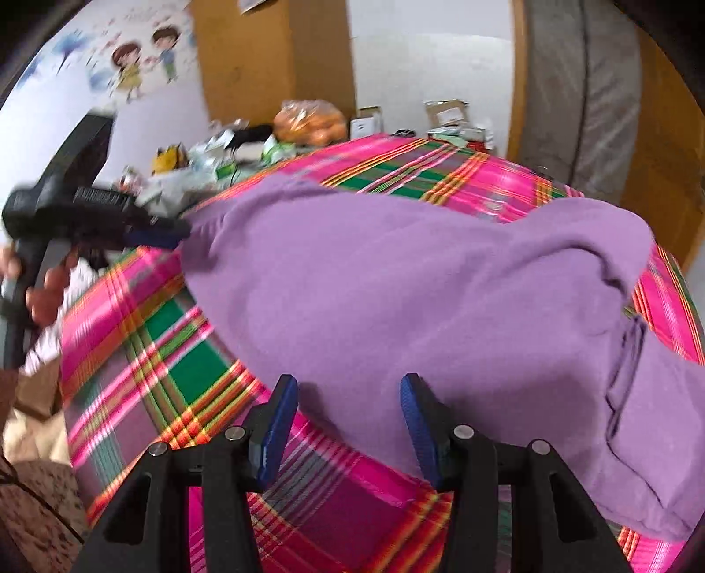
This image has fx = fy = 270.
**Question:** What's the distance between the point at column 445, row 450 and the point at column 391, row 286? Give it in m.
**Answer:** Roughly 0.101 m.

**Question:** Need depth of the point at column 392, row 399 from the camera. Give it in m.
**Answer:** Roughly 0.119 m.

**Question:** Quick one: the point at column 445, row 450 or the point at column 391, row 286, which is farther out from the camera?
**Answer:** The point at column 391, row 286.

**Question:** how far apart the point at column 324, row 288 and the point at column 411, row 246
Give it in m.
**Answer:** Roughly 0.068 m.

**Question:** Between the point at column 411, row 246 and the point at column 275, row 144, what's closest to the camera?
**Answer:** The point at column 411, row 246.

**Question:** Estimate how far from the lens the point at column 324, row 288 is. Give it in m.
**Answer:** Roughly 0.167 m.

